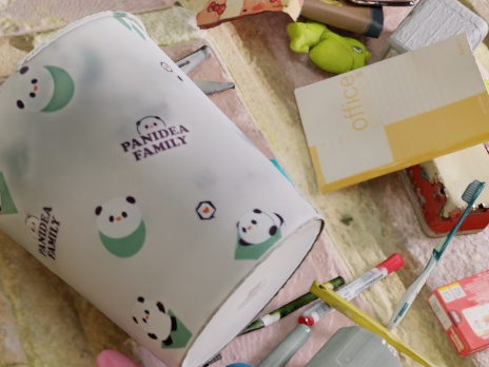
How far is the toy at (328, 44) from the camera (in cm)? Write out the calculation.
Opposite edges: (286, 28), (367, 62)
Actual size ~ 10.6 cm
Apparent size = sqrt((367 - 286)**2 + (62 - 28)**2) = 88 px
Focal length ~ 970 px
Distance from the camera = focal length * actual size / apparent size = 970 * 10.6 / 88 = 116.8 cm
